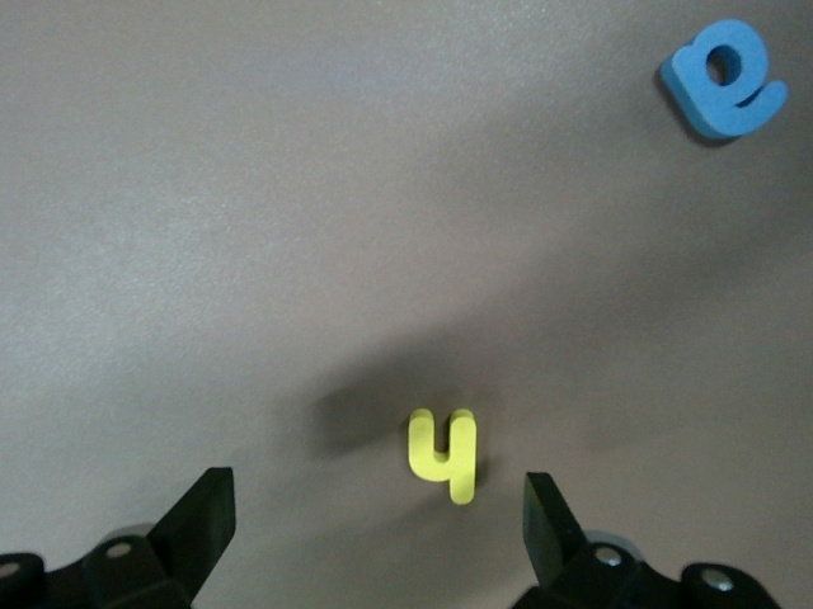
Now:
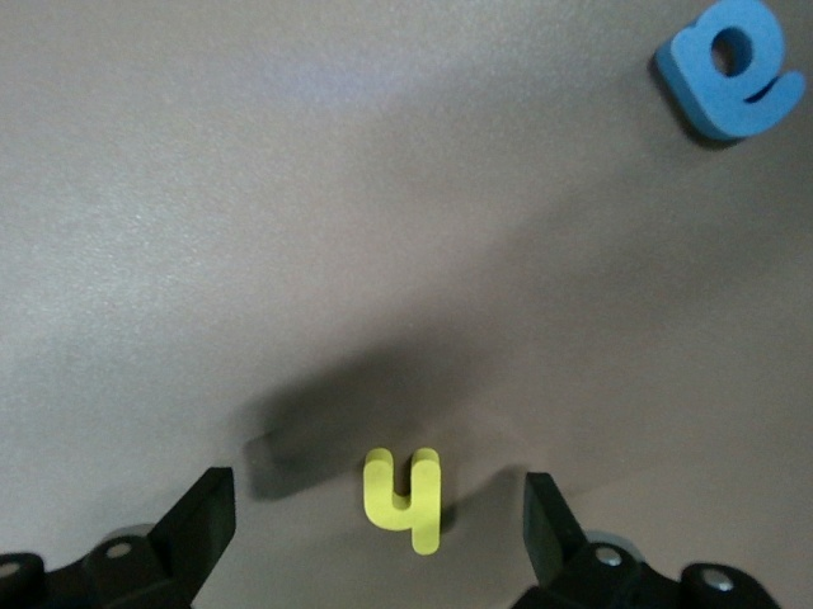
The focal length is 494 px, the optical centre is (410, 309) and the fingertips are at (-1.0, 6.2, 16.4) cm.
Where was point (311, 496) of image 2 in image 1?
[361, 452]
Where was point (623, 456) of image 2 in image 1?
[638, 418]
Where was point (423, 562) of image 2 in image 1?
[460, 511]
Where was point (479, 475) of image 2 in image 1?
[509, 434]
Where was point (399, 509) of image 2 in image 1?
[439, 462]
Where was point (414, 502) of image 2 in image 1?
[452, 456]
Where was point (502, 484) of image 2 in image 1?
[530, 443]
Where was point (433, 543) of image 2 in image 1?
[469, 494]
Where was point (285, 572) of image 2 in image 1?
[336, 522]
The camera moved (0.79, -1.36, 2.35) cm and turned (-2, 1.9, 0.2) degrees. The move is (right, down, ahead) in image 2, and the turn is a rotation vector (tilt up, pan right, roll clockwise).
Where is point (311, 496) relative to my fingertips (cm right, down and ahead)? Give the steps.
Same point in image 1: (361, 452)
Lens distortion: small
Without the rotation = (361, 452) rotated by (2, -1.9, -0.2) degrees = (345, 434)
Disparity in y = 434 - 496 = -62 px
Pixels from centre = 434 - 309 = 125 px
Depth = (focal length * move down - pixels from centre * move ahead) / disparity = (494 * (-1.36) - 125 * 2.35) / (-62) = (-671.84 - 293.75) / (-62) = -965.59 / (-62) = 15.6 cm
Right of the camera = (x - centre x) * depth / focal length = (311 - 410) * 15.6 / 494 = -3.1 cm
Down from the camera = (y - centre y) * depth / focal length = (496 - 309) * 15.6 / 494 = 5.9 cm
Offset = (right, down, depth) - fingertips = (-3.1, 5.9, 15.6) - (-1.0, 6.2, 16.4) = (-2.1, -0.3, -0.8) cm
If I closed now, would that point be between the fingertips? maybe
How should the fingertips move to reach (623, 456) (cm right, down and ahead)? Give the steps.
Same point in image 1: (638, 418)
Lens distortion: small
Without the rotation = (638, 418) rotated by (2, -1.9, -0.2) degrees = (617, 398)
Disparity in y = 398 - 456 = -58 px
Pixels from centre = 398 - 309 = 89 px
Depth = (focal length * move down - pixels from centre * move ahead) / disparity = (494 * (-1.36) - 89 * 2.35) / (-58) = (-671.84 - 209.15) / (-58) = -880.99 / (-58) = 15.2 cm
Right of the camera = (x - centre x) * depth / focal length = (623 - 410) * 15.2 / 494 = 6.6 cm
Down from the camera = (y - centre y) * depth / focal length = (456 - 309) * 15.2 / 494 = 4.5 cm
Offset = (right, down, depth) - fingertips = (6.6, 4.5, 15.2) - (-1.0, 6.2, 16.4) = (7.6, -1.7, -1.2) cm
If I closed now, would that point be between the fingertips? no
